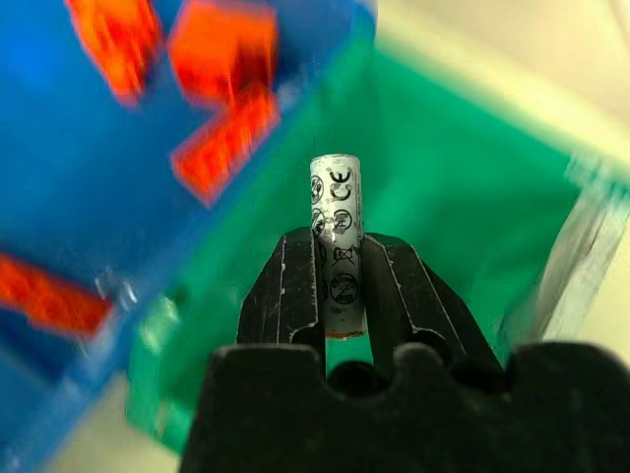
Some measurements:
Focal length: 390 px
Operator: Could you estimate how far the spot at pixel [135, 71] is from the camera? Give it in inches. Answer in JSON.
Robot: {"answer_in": 8.5}
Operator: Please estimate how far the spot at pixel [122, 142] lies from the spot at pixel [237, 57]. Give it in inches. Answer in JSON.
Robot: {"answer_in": 3.0}
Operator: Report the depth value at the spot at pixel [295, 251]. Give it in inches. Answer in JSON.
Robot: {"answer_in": 3.4}
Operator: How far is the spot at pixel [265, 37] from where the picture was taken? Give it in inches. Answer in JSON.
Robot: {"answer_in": 7.7}
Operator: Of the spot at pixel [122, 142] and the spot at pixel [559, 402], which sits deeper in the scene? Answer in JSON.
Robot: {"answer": "spot at pixel [122, 142]"}
